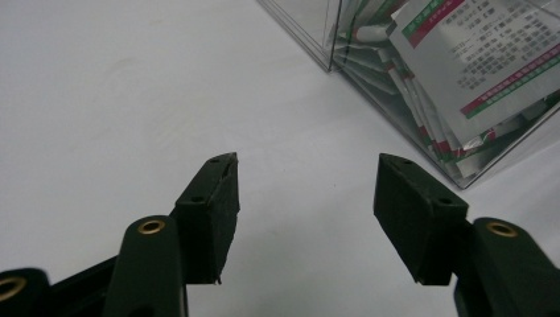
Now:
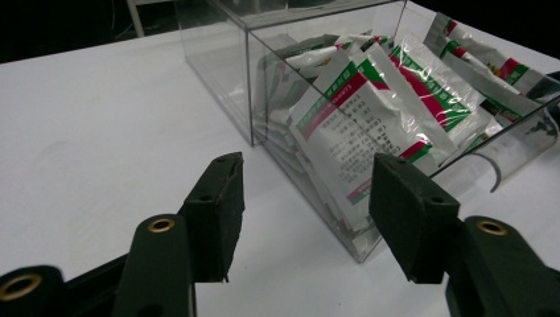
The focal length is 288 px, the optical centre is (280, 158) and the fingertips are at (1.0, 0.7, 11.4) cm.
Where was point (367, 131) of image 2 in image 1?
[509, 21]
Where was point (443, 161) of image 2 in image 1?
out of view
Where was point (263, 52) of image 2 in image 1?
out of view
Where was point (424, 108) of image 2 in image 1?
out of view
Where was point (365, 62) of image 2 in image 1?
out of view
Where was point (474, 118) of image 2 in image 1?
out of view
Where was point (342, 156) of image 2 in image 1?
[469, 56]
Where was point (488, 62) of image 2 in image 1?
out of view
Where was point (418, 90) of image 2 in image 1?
out of view
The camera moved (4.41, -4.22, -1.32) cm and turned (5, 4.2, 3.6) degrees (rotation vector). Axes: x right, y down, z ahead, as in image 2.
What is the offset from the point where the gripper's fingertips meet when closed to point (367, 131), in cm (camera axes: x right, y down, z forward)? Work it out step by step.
Same point in image 1: (509, 21)
Lens distortion: small
Without the rotation = (509, 21) rotated by (-5, -4.2, -3.6) degrees = (462, 45)
Disparity in x = 462 - 367 = 95 px
Pixels from centre = 462 - 280 = 182 px
Depth = (focal length · move right - pixels from centre · move ahead) / disparity = (288 · 4.41 - 182 · (-1.32)) / 95 = (1270.08 - (-240.24)) / 95 = 1510.32 / 95 = 15.9 cm
Right of the camera = (x - centre x) · depth / focal length = (367 - 280) · 15.9 / 288 = 4.8 cm
Down from the camera = (y - centre y) · depth / focal length = (131 - 158) · 15.9 / 288 = -1.5 cm
Offset = (right, down, depth) - fingertips = (4.8, -1.5, 15.9) - (1.0, 0.7, 11.4) = (3.8, -2.2, 4.5) cm
Between the fingers? no
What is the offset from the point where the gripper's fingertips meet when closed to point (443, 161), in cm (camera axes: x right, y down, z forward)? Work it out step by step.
Same point in image 1: out of view, so can't triangulate
Depth ≈ 15.4 cm
Right of the camera = (x - centre x) · depth / focal length = (443 - 280) · 15.4 / 288 = 8.7 cm
Down from the camera = (y - centre y) · depth / focal length = (161 - 158) · 15.4 / 288 = 0.2 cm
Offset = (right, down, depth) - fingertips = (8.7, 0.2, 15.4) - (1.0, 0.7, 11.4) = (7.7, -0.5, 4.0) cm
Between the fingers? no
